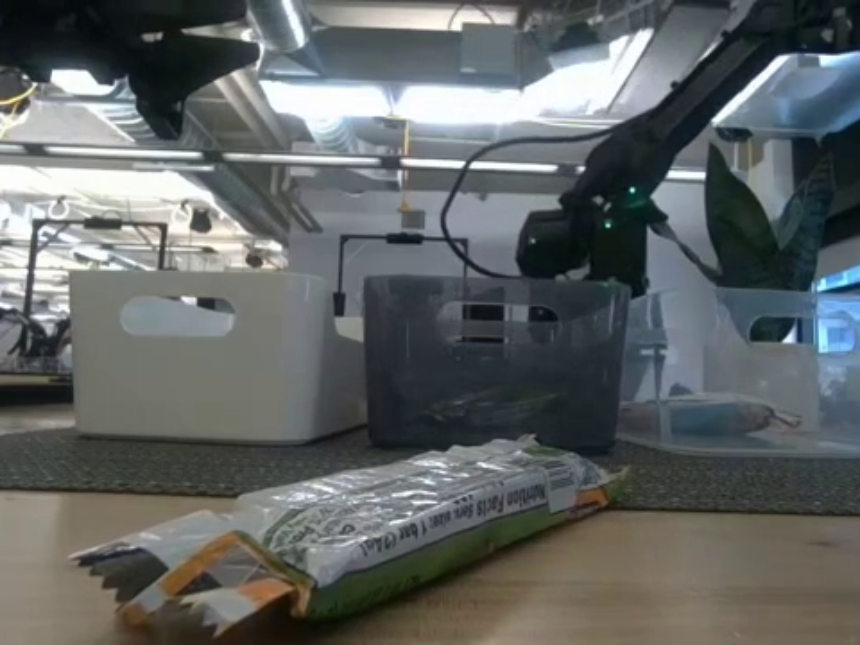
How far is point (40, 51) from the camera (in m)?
0.359
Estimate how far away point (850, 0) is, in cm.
46.5
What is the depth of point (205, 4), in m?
0.352
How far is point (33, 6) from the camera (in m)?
0.345
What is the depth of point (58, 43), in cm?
35.5
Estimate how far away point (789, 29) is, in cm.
50.4
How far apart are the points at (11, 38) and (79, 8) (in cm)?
4.7
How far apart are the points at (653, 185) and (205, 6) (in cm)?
43.6
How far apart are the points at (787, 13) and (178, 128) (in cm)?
51.7
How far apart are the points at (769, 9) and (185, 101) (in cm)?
50.3
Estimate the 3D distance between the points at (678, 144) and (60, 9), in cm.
50.9
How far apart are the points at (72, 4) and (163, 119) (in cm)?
9.0
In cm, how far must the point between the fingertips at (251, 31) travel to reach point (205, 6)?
3.4
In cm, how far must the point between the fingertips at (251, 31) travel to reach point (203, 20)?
3.4
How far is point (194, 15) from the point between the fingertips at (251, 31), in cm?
4.0
